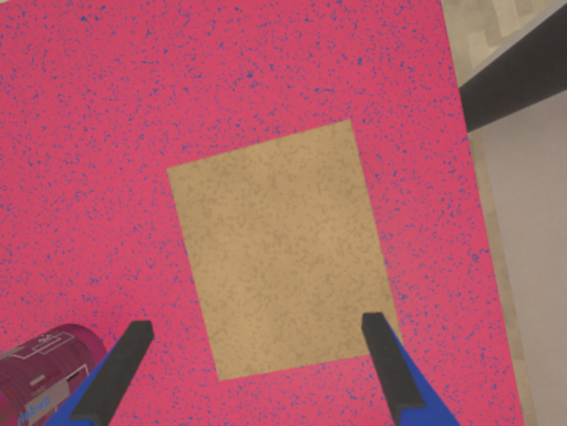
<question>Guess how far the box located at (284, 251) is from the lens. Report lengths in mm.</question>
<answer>201</answer>
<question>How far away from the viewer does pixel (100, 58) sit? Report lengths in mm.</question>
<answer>263</answer>
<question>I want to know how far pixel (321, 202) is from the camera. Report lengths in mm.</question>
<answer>197</answer>
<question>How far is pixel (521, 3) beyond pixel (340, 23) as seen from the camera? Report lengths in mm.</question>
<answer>540</answer>
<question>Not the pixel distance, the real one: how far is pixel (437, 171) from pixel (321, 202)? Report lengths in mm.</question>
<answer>104</answer>
